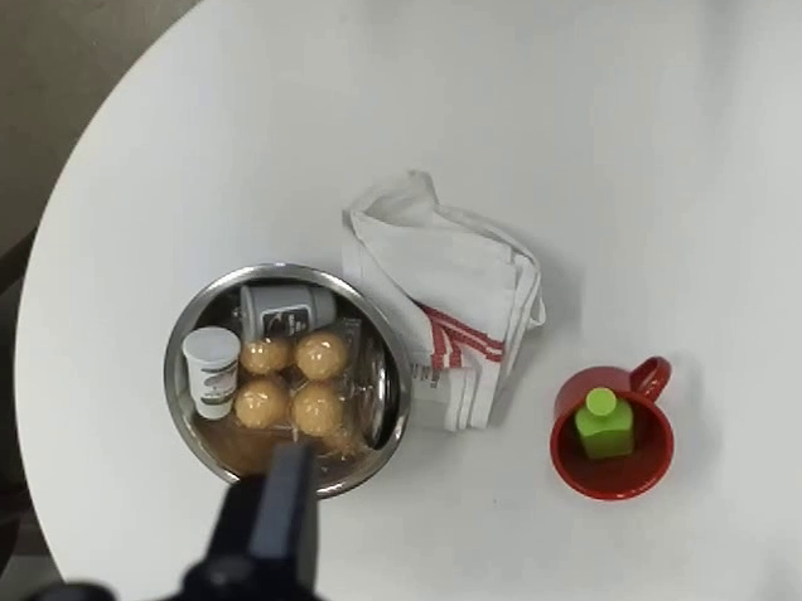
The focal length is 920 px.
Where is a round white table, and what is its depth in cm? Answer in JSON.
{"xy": [797, 228], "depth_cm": 72.5}
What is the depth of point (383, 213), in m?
0.74
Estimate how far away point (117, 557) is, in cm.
90.6
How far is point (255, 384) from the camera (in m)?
0.73
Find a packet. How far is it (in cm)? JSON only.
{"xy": [366, 378], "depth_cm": 74.3}
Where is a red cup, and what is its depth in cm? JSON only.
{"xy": [613, 479], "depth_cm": 73.6}
